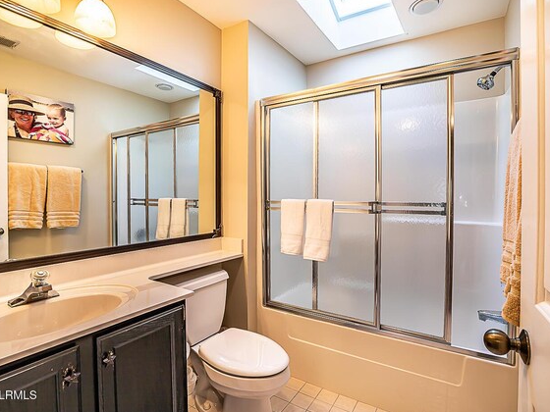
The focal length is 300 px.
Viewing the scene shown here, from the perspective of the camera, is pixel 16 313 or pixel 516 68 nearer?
pixel 16 313

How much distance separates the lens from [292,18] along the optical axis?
2084mm

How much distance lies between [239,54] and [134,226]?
139 cm

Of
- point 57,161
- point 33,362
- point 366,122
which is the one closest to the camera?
point 33,362

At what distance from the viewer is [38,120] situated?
1.27 metres

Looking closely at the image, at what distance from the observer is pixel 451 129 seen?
5.43 ft

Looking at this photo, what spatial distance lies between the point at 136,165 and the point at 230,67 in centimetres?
104

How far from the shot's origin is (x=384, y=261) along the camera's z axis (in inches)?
83.6

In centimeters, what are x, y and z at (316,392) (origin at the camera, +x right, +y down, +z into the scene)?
(27, 119, 193)

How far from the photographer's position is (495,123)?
200cm

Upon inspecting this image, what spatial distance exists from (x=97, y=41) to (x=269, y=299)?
1.88 m

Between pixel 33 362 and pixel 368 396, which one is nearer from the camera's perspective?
pixel 33 362

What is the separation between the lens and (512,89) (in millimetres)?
1447

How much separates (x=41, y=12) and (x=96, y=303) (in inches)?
50.3

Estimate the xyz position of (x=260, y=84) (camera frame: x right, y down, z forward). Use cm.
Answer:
(-11, -90, 222)

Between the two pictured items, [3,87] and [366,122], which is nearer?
[3,87]

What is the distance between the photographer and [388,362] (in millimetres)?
1758

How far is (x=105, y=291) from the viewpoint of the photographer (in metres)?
1.28

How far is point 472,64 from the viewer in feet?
4.98

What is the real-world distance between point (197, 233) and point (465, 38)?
2394mm

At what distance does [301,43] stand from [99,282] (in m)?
2.23

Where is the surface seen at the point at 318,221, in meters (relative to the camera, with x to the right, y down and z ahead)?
(0.28, 0.10, 1.93)

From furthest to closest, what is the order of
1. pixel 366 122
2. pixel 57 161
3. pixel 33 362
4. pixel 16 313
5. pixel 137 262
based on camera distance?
pixel 366 122, pixel 137 262, pixel 57 161, pixel 16 313, pixel 33 362
